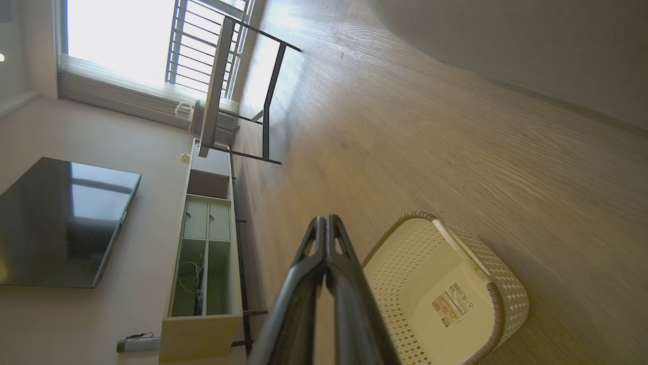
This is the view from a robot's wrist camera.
Is the point at 171,179 nearer to the camera than the point at 573,109, or the other way round? The point at 573,109.
Is the point at 186,95 nearer to the camera than the point at 51,115, or the other way round? The point at 51,115.
Is the point at 143,97 nearer to the camera than the point at 601,177, or the other way round? The point at 601,177.
